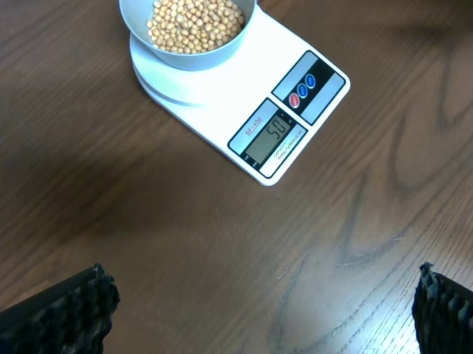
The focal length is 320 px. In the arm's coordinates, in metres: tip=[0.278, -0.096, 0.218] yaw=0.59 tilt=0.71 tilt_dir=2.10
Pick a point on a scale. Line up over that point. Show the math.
Scale: pixel (255, 103)
Where the gripper would land: (255, 268)
Error right in the picture ≈ -0.002 m
Error up in the picture ≈ 0.165 m
Picture right, in the arm's axes = (cos(yaw), sin(yaw)) = (cos(0.59), sin(0.59)) = (0.831, 0.556)
Picture up, in the arm's axes = (-sin(yaw), cos(yaw)) = (-0.556, 0.831)
Move = error right × picture right + error up × picture up = -0.002 × (0.831, 0.556) + 0.165 × (-0.556, 0.831) = (-0.093, 0.136) m
New position = tip + move = (0.278, -0.096) + (-0.093, 0.136) = (0.185, 0.040) m
Length of the move = √((-0.093)² + 0.136²) = 0.165 m
Lined up before the move (within 0.02 m)? 0.165 ≥ 0.02, so no
